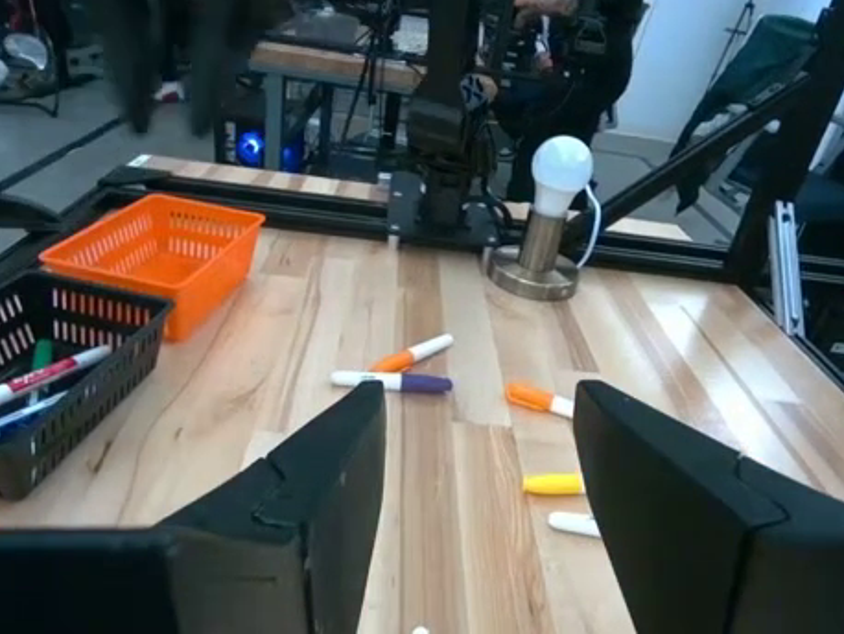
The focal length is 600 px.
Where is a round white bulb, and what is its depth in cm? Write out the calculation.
Pixel: (564, 164)
Opposite edges: (562, 137), (562, 216)
Size in the image = 216 - 137 = 79 px
True size ~ 7.6 cm
Depth = focal length * true size / size in the image = 600 * 7.6 / 79 = 57.7 cm
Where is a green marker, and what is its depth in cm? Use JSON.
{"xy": [45, 349], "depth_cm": 41.5}
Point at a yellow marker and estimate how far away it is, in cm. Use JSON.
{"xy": [561, 483], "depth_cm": 37.3}
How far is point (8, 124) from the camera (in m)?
3.325
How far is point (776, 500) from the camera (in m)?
0.064
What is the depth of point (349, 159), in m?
2.813
